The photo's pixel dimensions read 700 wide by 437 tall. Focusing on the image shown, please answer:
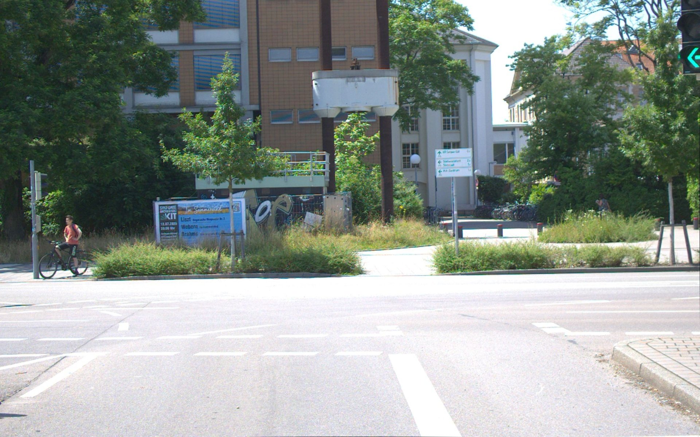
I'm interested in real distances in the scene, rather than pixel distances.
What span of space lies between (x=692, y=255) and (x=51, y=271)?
18.7m

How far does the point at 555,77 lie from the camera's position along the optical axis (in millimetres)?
69467

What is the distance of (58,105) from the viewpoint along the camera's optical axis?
1966 inches

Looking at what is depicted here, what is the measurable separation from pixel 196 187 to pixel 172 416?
44.5 m

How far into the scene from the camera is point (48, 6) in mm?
45851

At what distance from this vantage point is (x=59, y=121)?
152ft

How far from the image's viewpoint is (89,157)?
46.3 m

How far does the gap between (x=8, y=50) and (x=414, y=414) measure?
38815 mm

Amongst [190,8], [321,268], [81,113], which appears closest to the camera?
[321,268]

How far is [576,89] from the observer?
72.5 meters

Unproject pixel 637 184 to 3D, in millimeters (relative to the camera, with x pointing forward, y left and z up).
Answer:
(64303, -14917, 1534)

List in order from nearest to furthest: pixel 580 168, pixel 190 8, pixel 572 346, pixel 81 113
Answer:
pixel 572 346
pixel 81 113
pixel 190 8
pixel 580 168

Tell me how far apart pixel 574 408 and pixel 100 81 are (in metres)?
40.1

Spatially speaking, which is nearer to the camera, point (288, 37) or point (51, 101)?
point (51, 101)

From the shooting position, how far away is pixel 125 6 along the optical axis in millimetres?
49095

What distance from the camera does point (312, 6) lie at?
240 ft

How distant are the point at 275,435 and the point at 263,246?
114 ft

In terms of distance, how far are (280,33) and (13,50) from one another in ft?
97.7

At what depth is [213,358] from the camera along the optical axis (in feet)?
39.0

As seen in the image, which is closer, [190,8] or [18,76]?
[18,76]

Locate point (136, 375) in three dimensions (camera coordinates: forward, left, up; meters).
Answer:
(10.60, 1.80, -1.36)

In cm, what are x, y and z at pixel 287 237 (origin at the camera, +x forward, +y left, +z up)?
(4333, 209, -83)

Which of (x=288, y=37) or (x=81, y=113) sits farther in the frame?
(x=288, y=37)
